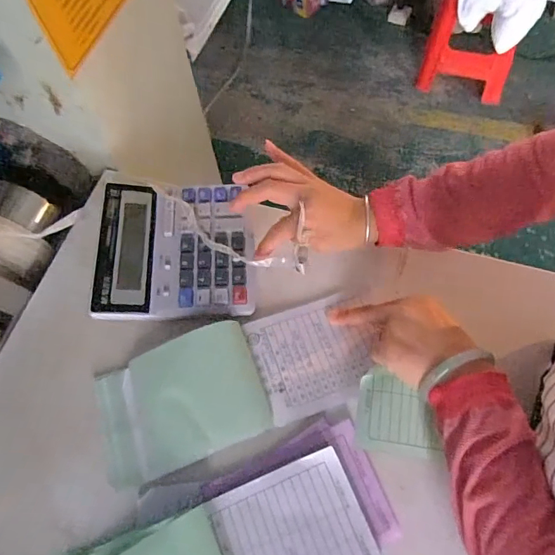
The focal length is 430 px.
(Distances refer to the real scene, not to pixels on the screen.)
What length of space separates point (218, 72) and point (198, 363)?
66.53 inches

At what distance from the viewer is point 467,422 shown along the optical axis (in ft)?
1.008

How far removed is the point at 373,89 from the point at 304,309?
5.253 feet

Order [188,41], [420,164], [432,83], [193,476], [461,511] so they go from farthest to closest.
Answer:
[432,83], [420,164], [188,41], [193,476], [461,511]

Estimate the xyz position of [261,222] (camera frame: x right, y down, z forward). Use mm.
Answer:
(-16, -55, 433)

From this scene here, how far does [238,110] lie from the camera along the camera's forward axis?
1.726 meters

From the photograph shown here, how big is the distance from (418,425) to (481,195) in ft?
0.709

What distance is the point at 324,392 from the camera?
1.333 feet

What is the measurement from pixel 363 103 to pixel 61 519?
1.729 metres

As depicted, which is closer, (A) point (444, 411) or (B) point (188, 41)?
(A) point (444, 411)

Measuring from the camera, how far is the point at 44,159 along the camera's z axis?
523mm

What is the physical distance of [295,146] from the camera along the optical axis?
5.461 feet

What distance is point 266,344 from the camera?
0.423m

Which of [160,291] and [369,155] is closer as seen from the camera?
[160,291]

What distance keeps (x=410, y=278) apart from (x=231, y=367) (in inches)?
8.47

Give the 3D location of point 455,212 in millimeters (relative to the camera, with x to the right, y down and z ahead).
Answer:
(170, -62, 404)

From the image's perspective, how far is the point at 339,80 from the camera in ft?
5.890

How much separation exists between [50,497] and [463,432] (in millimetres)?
351

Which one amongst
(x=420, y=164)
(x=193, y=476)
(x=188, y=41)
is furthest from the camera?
(x=420, y=164)

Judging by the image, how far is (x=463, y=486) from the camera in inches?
11.79

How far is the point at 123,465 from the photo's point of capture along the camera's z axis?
15.14 inches

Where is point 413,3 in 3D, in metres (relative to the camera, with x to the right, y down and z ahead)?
(0.610, -1.230, 1.920)
